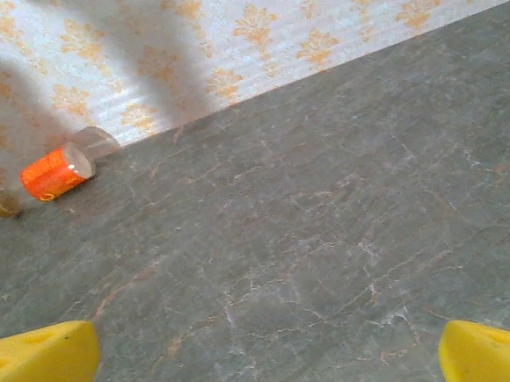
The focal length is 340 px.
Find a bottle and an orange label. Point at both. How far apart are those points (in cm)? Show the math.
Bottle: at (67, 166), depth ≈ 48.5 cm
Orange label: at (49, 177), depth ≈ 48.8 cm
Offset across the image ≈ 3.2 cm
Depth offset = 48.8 − 48.5 = 0.3 cm
Straight-line distance = √(offset across the image² + depth offset²) = √(3.2² + 0.3²) = 3.2 cm
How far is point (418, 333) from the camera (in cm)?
27.3
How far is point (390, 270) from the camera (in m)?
0.310
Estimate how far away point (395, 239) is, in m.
0.325
